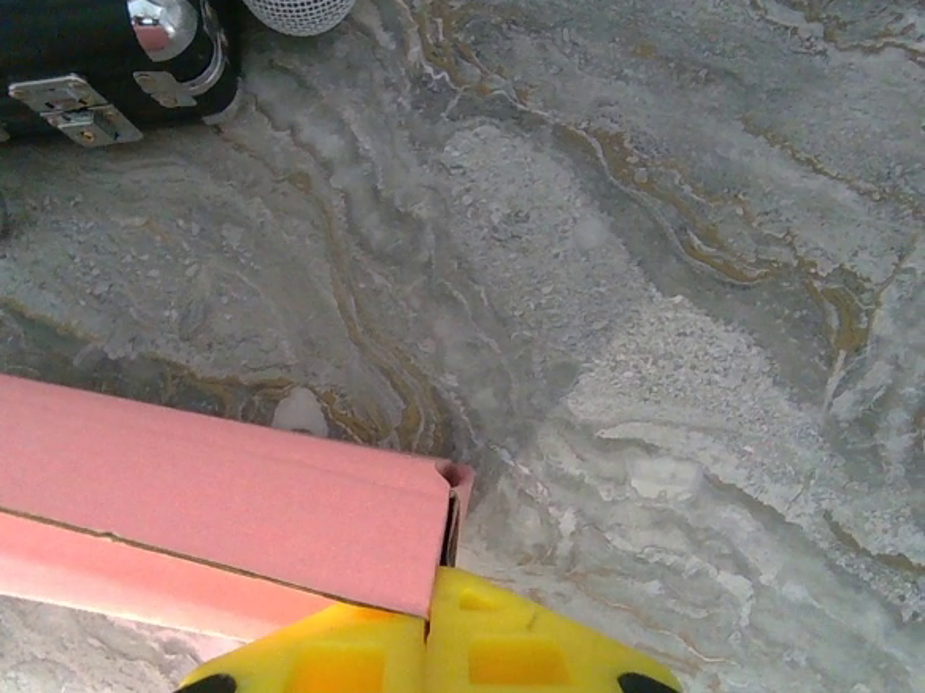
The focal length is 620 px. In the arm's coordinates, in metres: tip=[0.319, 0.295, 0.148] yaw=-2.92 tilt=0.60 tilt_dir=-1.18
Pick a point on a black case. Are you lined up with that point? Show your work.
Black case: at (91, 67)
Where the gripper would land if lowered vertically: (468, 523)
Error right in the picture ~ -0.114 m
Error up in the picture ~ 0.151 m
Picture right, in the arm's axes = (cos(yaw), sin(yaw)) = (cos(-2.92), sin(-2.92)) = (-0.976, -0.220)
Picture up, in the arm's axes = (-sin(yaw), cos(yaw)) = (0.220, -0.976)
Move = error right * picture right + error up * picture up = -0.114 * (-0.976, -0.220) + 0.151 * (0.220, -0.976) = (0.144, -0.122) m
Target = tip + move = (0.319, 0.295) + (0.144, -0.122) = (0.463, 0.173) m
Length of the move = sqrt(0.144**2 + (-0.122)**2) = 0.189 m
Lined up (within 0.02 m)? 0.189 >= 0.02, so no
